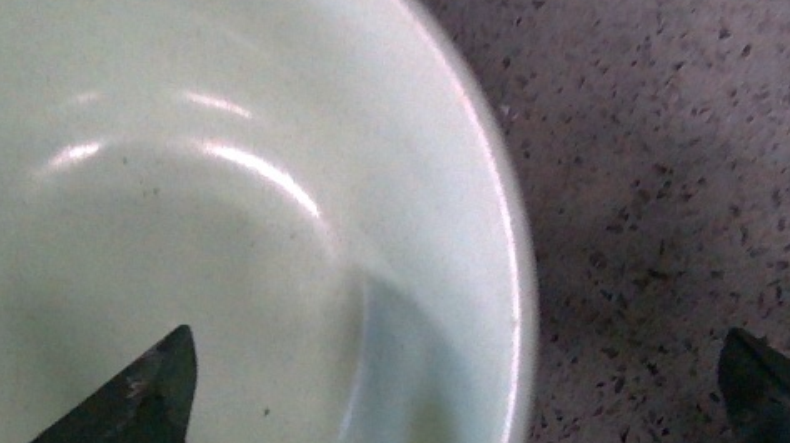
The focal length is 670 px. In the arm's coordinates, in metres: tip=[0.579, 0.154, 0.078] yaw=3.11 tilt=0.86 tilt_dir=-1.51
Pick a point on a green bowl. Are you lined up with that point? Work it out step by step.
Green bowl: pixel (157, 205)
Going straight down, the gripper lands at: (443, 350)
Error right in the image ≈ -0.058 m
Error up in the image ≈ 0.029 m
Image right, in the arm's axes = (cos(yaw), sin(yaw)) = (cos(3.11), sin(3.11)) = (-1.000, 0.032)
Image up, in the arm's axes = (-sin(yaw), cos(yaw)) = (-0.032, -1.000)
Move = error right × image right + error up × image up = -0.058 × (-1.000, 0.032) + 0.029 × (-0.032, -1.000) = (0.057, -0.031) m
Target = tip + move = (0.579, 0.154) + (0.057, -0.031) = (0.636, 0.123) m
Length of the move = √(0.057² + (-0.031)²) = 0.065 m
Lined up (within 0.02 m)? 0.065 ≥ 0.02, so no
